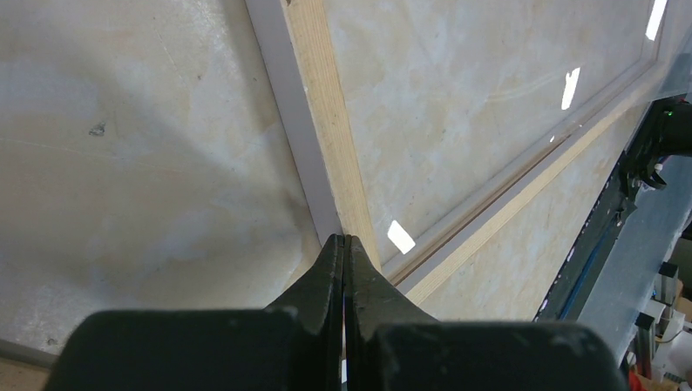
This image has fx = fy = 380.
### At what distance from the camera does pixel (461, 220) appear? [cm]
approximately 23.6 centimeters

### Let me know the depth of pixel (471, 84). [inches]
approximately 8.3 inches

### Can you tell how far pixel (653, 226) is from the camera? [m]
approximately 0.627 meters

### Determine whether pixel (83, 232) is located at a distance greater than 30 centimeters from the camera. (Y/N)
N

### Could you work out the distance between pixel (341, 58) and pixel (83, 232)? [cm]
approximately 10.8 centimeters

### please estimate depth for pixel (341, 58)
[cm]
approximately 15.0 centimeters

